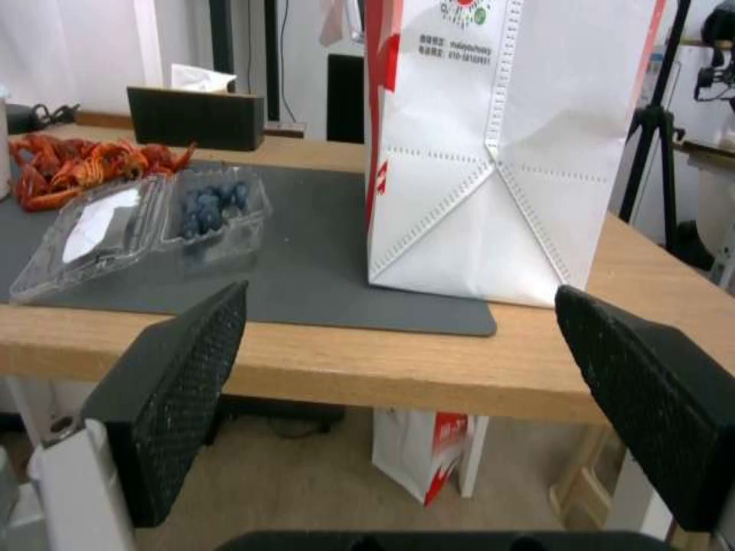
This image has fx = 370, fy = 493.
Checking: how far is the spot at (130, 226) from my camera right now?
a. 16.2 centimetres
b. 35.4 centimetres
b.
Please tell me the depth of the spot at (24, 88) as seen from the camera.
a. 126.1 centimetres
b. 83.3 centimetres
b.
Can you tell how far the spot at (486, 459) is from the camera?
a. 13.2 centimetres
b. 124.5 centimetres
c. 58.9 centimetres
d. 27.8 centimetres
b.
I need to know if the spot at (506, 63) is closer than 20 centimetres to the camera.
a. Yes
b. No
b.
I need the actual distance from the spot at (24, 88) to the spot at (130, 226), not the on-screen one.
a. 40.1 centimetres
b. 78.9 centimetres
b.
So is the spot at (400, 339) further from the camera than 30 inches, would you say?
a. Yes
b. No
b.
